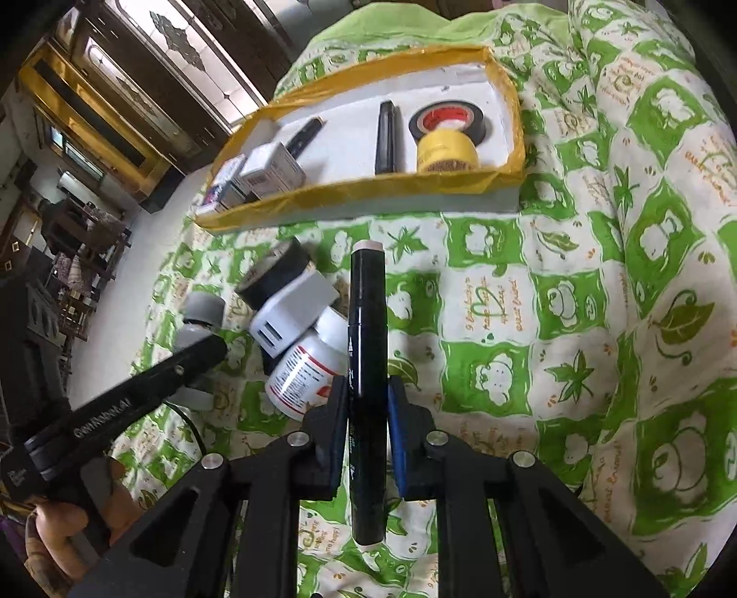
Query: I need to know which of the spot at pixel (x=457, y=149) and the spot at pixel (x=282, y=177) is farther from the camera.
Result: The spot at pixel (x=282, y=177).
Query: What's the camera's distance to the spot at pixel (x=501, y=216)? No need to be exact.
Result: 150 mm.
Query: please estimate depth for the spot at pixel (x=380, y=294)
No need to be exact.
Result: 120 mm.
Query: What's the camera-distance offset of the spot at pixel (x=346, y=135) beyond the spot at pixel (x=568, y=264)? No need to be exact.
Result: 118 mm.
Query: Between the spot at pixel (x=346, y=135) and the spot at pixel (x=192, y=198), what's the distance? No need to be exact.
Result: 2074 mm.
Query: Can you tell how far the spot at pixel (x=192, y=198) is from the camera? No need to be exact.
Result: 1715 mm.
